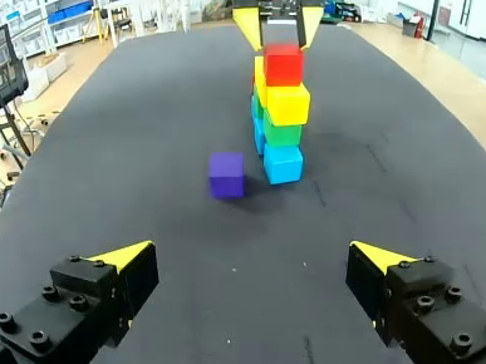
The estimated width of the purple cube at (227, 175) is 3.0 centimeters.
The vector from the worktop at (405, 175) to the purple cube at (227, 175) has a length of 19.4 centimeters.
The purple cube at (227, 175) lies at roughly 22.6 centimeters from the camera.
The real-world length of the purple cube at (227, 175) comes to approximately 4.3 centimeters.
